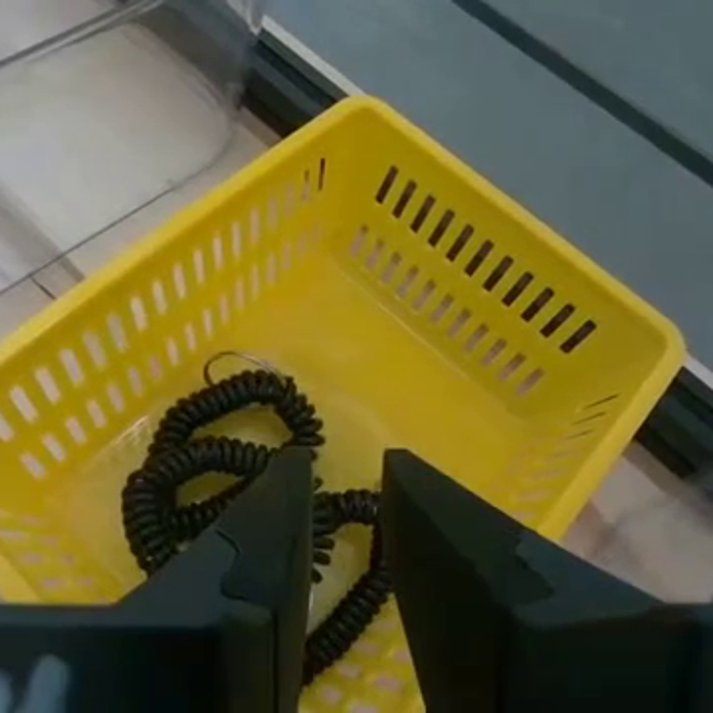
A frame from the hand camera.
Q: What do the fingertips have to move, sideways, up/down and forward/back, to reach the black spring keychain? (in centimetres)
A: left: 4.0 centimetres, then down: 3.9 centimetres, then forward: 4.0 centimetres
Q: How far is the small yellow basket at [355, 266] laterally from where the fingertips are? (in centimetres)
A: right: 1.2 centimetres
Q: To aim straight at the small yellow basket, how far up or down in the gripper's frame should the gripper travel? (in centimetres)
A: up: 1.0 centimetres
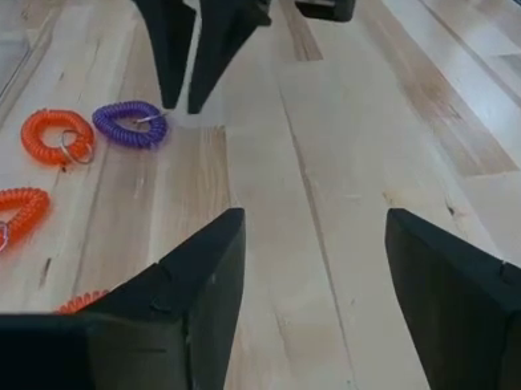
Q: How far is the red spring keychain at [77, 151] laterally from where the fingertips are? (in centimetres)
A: left: 14.0 centimetres
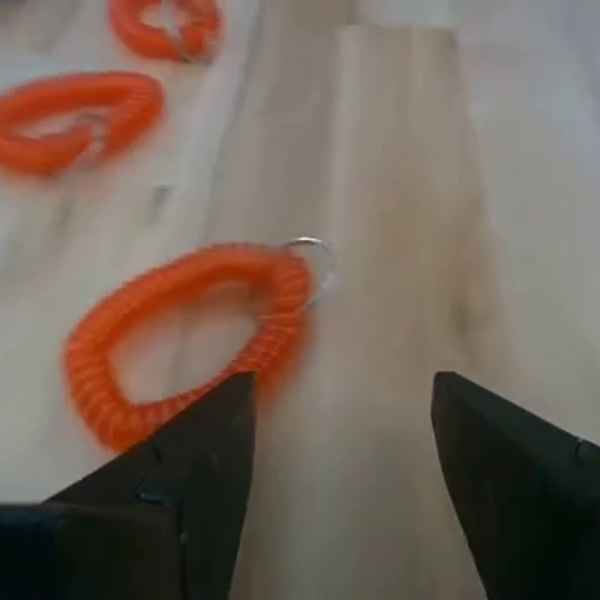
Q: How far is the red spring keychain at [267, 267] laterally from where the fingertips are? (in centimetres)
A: left: 1.8 centimetres
